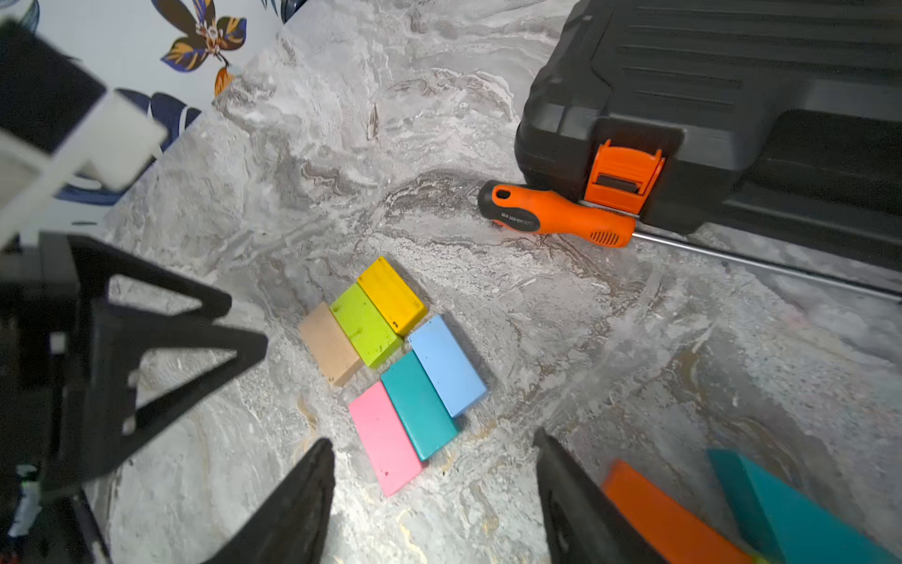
Gripper vs the pink block @ [392, 457] in the camera picture: move up or move down to point straight at it?
A. up
B. down
B.
Would a 8 centimeters advance of the TCP along its approach vector fall short of the screwdriver?
A. No
B. Yes
B.
In the camera on the hand, the screwdriver is how much up or down from the gripper center line?
A. 2.6 centimeters down
B. 2.6 centimeters up
B.
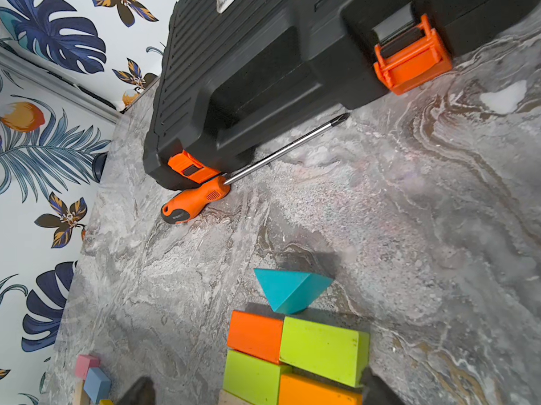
Would a 6 centimeters advance of the TCP along its approach vector fall short of the teal triangle?
A. No
B. Yes
B.
